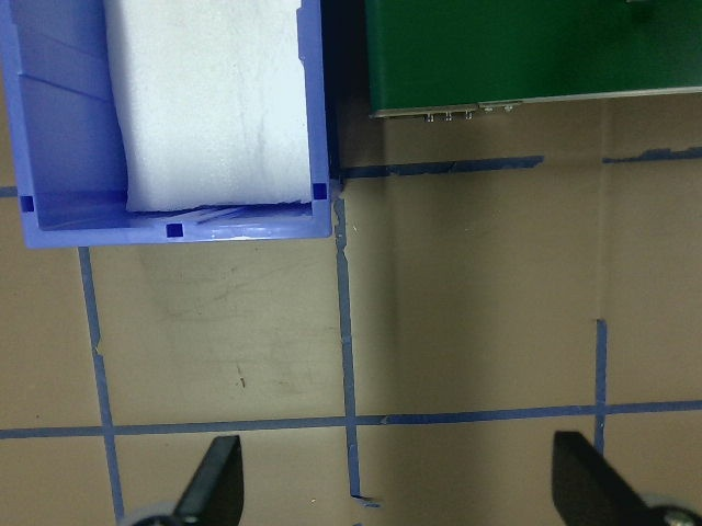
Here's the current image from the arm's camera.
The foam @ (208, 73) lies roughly 35.7 cm from the fingertips.
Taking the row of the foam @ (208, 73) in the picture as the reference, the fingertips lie below it.
